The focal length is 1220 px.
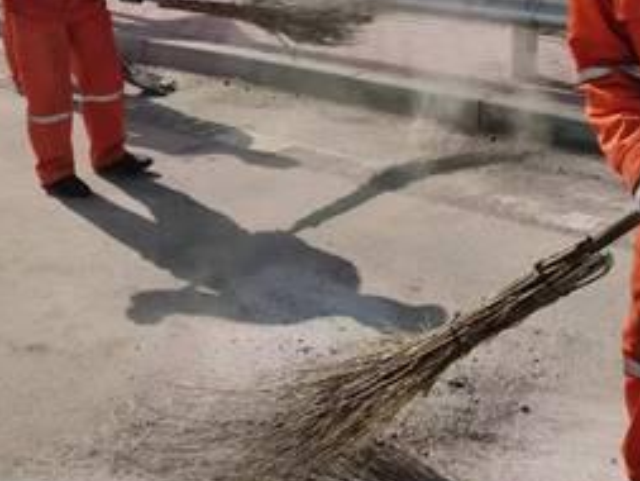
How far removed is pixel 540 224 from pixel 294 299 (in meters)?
1.14

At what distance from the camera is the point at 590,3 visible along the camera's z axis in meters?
2.51

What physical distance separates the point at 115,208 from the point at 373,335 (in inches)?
64.6

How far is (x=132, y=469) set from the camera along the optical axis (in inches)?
123

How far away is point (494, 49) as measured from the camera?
683cm

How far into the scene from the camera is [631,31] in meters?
2.46

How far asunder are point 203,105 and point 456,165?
1.74 metres

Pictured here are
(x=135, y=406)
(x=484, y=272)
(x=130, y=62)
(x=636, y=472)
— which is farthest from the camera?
(x=130, y=62)

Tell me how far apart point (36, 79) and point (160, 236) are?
3.21 ft

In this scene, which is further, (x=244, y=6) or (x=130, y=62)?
(x=130, y=62)

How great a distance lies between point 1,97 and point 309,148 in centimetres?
205

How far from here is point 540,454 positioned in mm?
3109

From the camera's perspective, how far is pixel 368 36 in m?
6.68

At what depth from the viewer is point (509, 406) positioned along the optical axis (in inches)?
132

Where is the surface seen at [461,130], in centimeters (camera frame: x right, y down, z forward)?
(69, -54, 592)

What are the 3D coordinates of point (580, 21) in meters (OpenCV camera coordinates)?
(0.55, -0.46, 2.55)

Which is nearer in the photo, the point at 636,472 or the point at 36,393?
the point at 636,472

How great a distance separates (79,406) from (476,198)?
211cm

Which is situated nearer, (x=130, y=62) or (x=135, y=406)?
(x=135, y=406)

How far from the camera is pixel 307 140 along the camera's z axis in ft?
19.3

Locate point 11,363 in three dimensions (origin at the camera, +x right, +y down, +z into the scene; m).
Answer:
(-0.90, 0.35, 3.71)

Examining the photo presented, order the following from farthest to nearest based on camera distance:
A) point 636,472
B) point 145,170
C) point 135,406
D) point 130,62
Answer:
point 130,62 > point 145,170 > point 135,406 > point 636,472

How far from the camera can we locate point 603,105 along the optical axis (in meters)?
2.55
